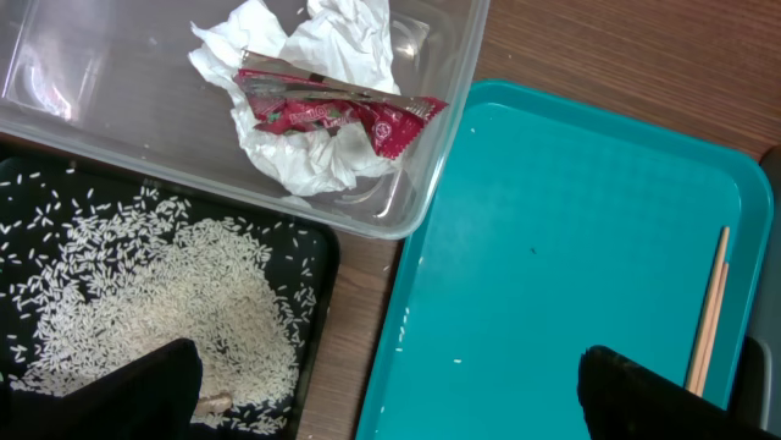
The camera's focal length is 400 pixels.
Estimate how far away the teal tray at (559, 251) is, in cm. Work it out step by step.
True span: about 30.4 cm
Edges: (402, 253), (741, 341)
Span in the image = sqrt((741 - 402)^2 + (341 - 253)^2) = 350 px
Distance from the camera = focal length * true span / span in the image = 400 * 30.4 / 350 = 34.7 cm
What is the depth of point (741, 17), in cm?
35.5
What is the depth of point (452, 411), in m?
0.324
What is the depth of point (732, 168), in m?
0.344
